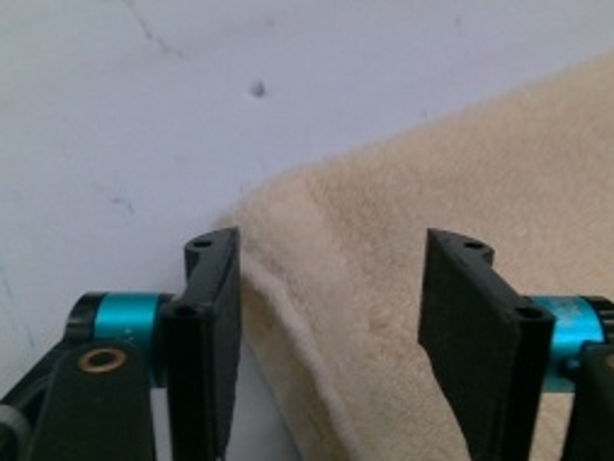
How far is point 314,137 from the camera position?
164 millimetres

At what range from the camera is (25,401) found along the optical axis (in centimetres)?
6.7

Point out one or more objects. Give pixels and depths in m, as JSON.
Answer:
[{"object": "blue collar", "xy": [127, 319], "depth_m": 0.078}, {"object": "cream towel", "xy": [542, 163], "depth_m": 0.168}]

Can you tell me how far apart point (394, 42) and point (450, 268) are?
0.400ft

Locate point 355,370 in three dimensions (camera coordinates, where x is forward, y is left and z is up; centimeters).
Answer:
(12.8, -1.2, -3.4)

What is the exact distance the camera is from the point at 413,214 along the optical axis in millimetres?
153

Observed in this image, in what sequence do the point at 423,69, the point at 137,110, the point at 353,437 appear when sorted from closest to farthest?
1. the point at 353,437
2. the point at 137,110
3. the point at 423,69

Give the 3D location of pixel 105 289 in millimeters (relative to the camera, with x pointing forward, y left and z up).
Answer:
(131, 51, -15)

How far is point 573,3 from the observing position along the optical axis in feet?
0.695

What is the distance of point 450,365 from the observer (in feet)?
0.297

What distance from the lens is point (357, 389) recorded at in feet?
0.413

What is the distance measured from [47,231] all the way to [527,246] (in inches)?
5.23

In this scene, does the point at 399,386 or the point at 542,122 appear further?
the point at 542,122

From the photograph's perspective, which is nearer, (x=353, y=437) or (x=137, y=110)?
(x=353, y=437)

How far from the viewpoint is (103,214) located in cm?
14.2

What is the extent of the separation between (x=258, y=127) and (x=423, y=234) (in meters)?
0.060

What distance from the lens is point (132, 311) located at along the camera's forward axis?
0.259ft

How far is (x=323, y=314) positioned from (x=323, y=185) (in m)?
0.040
